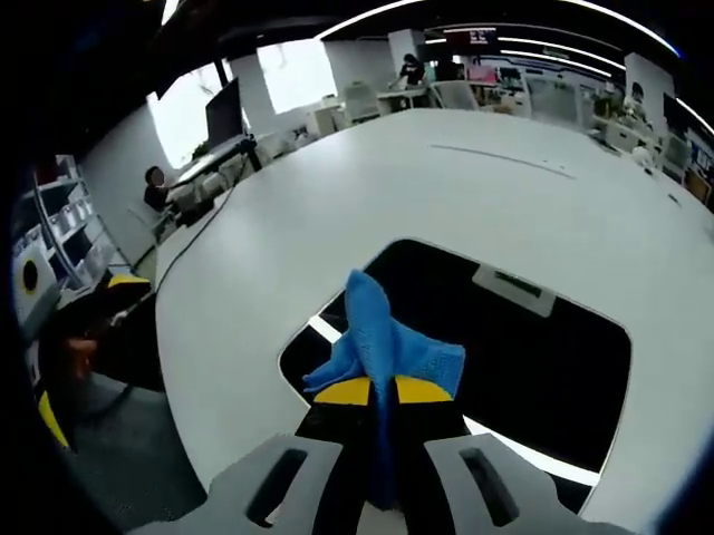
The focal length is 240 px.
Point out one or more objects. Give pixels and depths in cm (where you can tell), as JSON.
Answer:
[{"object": "mirror", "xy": [536, 357]}, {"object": "blue cloth", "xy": [378, 347], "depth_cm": 10.8}]

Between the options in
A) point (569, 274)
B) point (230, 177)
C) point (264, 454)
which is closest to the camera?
point (264, 454)

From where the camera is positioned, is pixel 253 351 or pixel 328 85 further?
pixel 328 85

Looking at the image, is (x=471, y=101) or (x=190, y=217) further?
(x=471, y=101)

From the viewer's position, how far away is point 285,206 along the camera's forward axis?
345 mm

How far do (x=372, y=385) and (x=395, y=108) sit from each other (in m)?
4.348

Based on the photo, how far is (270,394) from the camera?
137 millimetres

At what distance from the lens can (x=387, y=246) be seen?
0.211 m

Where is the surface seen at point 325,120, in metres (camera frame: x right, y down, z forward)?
(-0.853, -2.803, 3.637)

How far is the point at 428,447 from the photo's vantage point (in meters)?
0.054

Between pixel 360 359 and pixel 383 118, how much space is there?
995 millimetres

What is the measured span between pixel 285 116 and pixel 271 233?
16.836ft

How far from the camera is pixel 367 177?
0.353 meters

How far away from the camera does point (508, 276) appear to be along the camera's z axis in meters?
0.160

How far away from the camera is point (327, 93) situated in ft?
13.469

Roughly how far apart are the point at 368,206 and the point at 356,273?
16.8 centimetres

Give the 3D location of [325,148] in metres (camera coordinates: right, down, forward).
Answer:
(-0.130, -0.348, 0.587)

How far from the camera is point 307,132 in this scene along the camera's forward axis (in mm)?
4228
